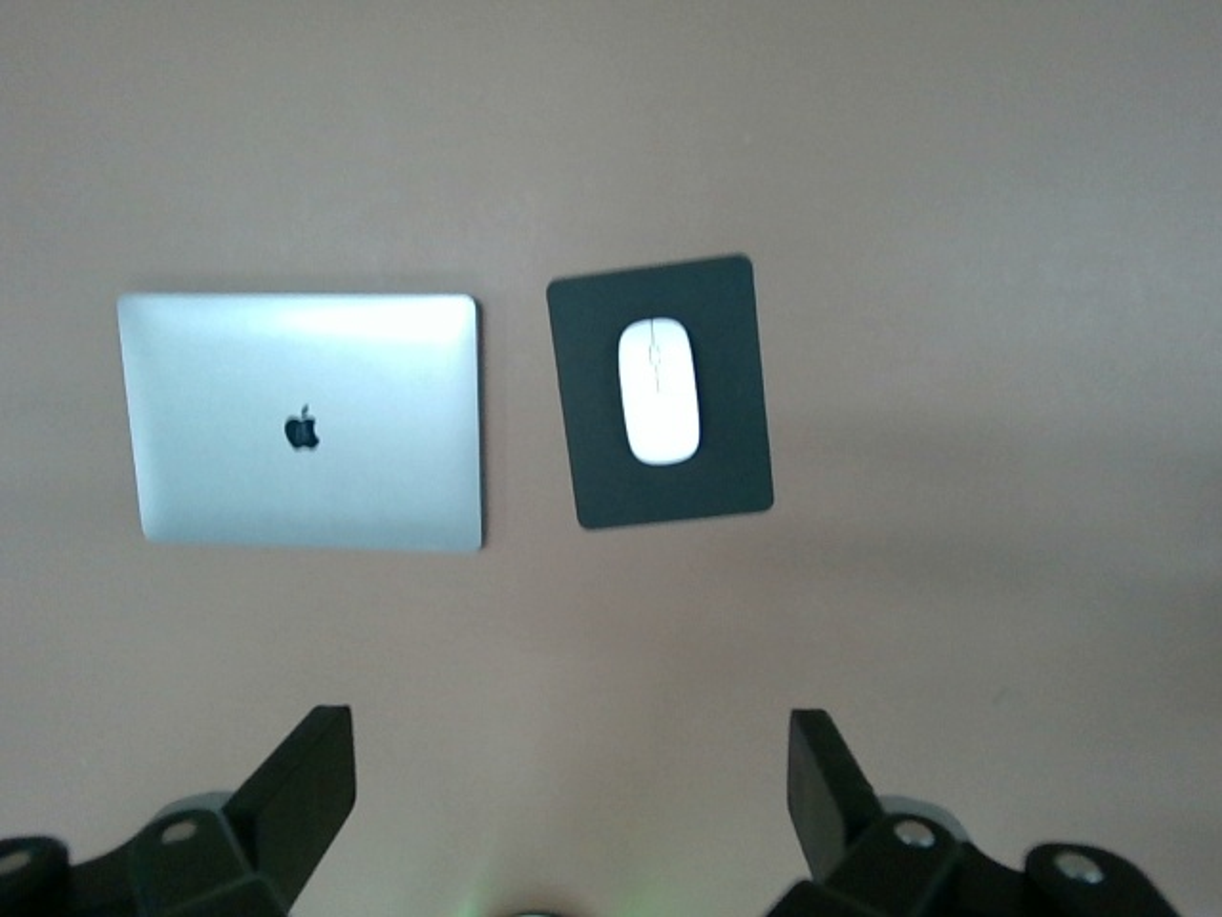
> After the wrist spins the camera half a turn around its viewing axis, where would the white mouse be relative to the silver laptop: left or right?
Left.
> A bar sliding in from the left side of the image would reach which one last, the silver laptop or the white mouse?
The white mouse.
> If claim one is that the silver laptop is narrower than the white mouse and claim two is that the silver laptop is wider than the white mouse, which is accurate, claim one or claim two?
Claim two.
